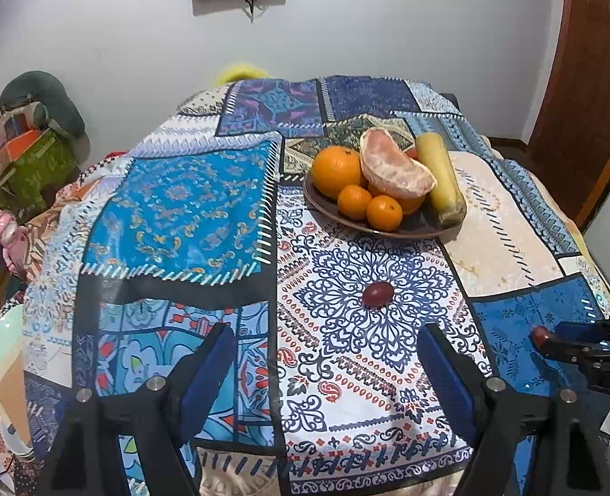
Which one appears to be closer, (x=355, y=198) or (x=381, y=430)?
(x=381, y=430)

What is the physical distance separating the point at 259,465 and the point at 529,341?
24.6 centimetres

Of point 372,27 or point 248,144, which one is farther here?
point 372,27

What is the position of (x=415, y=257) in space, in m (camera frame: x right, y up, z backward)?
(0.108, -0.009, -0.258)

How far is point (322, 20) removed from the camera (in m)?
0.974

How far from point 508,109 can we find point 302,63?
59.90 inches

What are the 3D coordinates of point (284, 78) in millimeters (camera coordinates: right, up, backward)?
(-115, 820, -1175)

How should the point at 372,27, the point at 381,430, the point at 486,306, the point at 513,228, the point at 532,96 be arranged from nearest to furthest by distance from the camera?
the point at 381,430
the point at 486,306
the point at 513,228
the point at 372,27
the point at 532,96

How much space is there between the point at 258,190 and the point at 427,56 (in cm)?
147.2

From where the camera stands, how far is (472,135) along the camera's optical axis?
1.546 feet

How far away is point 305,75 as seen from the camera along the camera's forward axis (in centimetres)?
118.0

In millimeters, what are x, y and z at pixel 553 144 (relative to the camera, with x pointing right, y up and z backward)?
(1762, 765, -1308)

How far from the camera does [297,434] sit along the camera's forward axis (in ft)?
0.504

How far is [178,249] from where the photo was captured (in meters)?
0.270

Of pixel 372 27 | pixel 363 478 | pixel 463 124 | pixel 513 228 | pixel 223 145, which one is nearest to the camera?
pixel 363 478

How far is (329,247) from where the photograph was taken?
0.273m

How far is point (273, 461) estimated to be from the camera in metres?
0.140

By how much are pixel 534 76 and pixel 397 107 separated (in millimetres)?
1899

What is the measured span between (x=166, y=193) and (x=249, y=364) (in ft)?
0.773

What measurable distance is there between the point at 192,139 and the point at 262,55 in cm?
94.4

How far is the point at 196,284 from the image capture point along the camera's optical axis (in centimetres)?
24.8

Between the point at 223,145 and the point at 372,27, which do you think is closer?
the point at 223,145

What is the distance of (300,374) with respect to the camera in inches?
7.30
